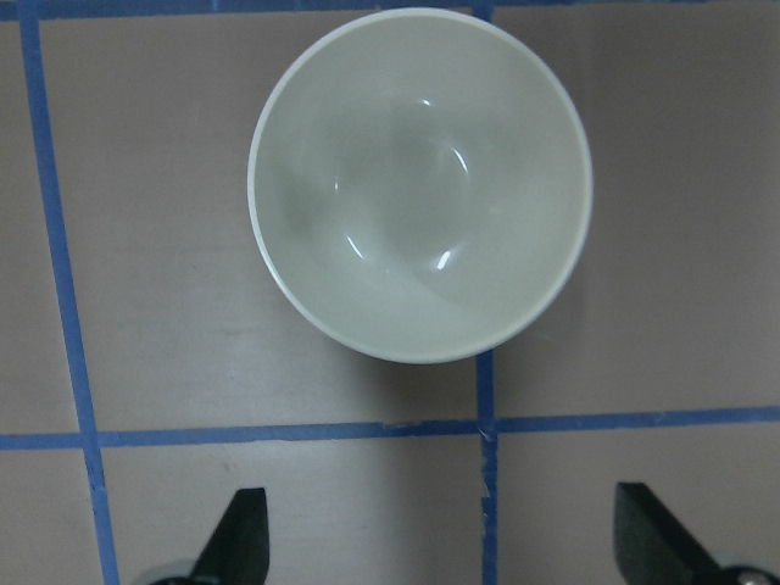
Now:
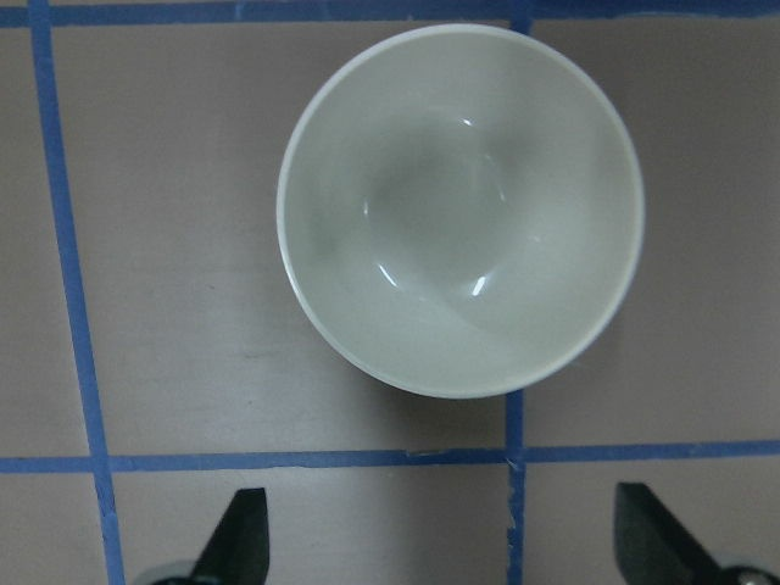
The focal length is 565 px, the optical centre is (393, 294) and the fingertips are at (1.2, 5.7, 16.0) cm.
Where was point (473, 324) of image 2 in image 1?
[440, 295]
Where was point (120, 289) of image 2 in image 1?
[106, 270]
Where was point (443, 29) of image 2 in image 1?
[398, 12]
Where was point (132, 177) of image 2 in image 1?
[116, 162]
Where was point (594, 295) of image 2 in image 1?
[546, 261]
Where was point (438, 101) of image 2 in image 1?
[402, 83]
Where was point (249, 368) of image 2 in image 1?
[230, 344]
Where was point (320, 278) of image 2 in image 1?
[294, 255]
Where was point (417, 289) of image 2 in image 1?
[387, 264]
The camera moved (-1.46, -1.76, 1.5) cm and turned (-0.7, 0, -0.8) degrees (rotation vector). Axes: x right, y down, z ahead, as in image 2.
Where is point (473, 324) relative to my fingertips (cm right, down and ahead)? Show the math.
Same point in image 1: (440, 295)
Lens distortion: small
With the camera's turn undone = (440, 295) rotated by (0.7, 0, 0.8) degrees = (440, 289)
Shift in y = 289 - 324 = -35 px
Pixels from centre = 289 - 294 = -5 px
Depth = (focal length · move down - pixels from centre · move ahead) / shift = (565 · (-1.76) - (-5) · 1.5) / (-35) = (-994.4 - (-7.5)) / (-35) = -986.9 / (-35) = 28.2 cm
Right of the camera = (x - centre x) · depth / focal length = (473 - 393) · 28.2 / 565 = 4.0 cm
Down from the camera = (y - centre y) · depth / focal length = (324 - 294) · 28.2 / 565 = 1.5 cm
From the fingertips = (right, down, depth) - fingertips = (4.0, 1.5, 28.2) - (1.2, 5.7, 16.0) = (2.8, -4.2, 12.2) cm
Would closing now pinch that exact spot? no
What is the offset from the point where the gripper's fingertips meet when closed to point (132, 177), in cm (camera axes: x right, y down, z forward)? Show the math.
Same point in image 1: (116, 162)
Lens distortion: small
With the camera's turn undone = (116, 162) rotated by (0.7, 0, 0.8) degrees = (117, 151)
Shift in y = 151 - 177 = -26 px
Pixels from centre = 151 - 294 = -143 px
Depth = (focal length · move down - pixels from centre · move ahead) / shift = (565 · (-1.76) - (-143) · 1.5) / (-26) = (-994.4 - (-214.5)) / (-26) = -779.9 / (-26) = 30.0 cm
Right of the camera = (x - centre x) · depth / focal length = (132 - 393) · 30.0 / 565 = -13.9 cm
Down from the camera = (y - centre y) · depth / focal length = (177 - 294) · 30.0 / 565 = -6.2 cm
From the fingertips = (right, down, depth) - fingertips = (-13.9, -6.2, 30.0) - (1.2, 5.7, 16.0) = (-15.1, -11.9, 14.0) cm
Would closing now pinch that exact spot? no
